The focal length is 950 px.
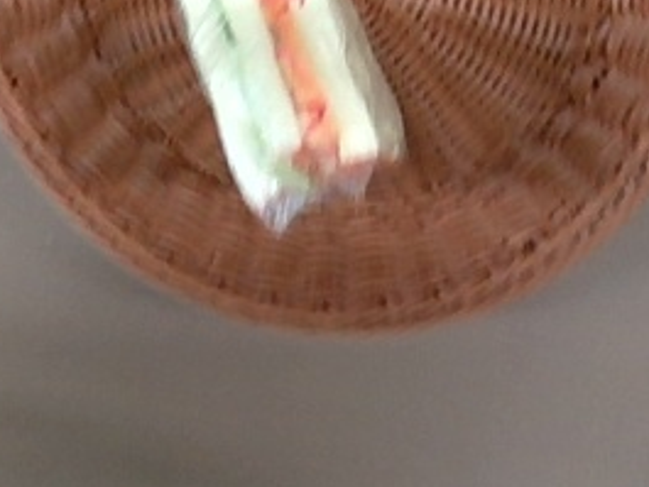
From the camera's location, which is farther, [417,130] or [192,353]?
[192,353]

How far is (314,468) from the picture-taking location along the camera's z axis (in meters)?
0.503

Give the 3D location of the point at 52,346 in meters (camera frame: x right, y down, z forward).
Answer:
(-0.140, 0.053, 0.486)

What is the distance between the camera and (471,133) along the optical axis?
1.371 feet

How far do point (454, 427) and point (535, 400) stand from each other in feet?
0.143

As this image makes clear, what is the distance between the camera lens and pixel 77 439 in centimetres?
50.7

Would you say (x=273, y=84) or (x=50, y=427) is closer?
(x=273, y=84)

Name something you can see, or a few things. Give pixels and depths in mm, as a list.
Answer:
- basket (562, 130): 406 mm

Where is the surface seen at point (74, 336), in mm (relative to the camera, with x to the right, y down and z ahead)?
(-128, 48, 483)

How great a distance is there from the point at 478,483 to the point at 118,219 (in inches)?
9.36

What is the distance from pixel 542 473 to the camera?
1.625ft

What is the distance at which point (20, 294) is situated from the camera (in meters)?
0.476

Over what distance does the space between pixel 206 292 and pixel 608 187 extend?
171mm

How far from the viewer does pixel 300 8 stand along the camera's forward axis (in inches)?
12.88

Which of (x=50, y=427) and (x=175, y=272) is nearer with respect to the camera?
(x=175, y=272)

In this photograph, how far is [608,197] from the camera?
380 millimetres

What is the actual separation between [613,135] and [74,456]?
0.324 m

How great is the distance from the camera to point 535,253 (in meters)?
0.396
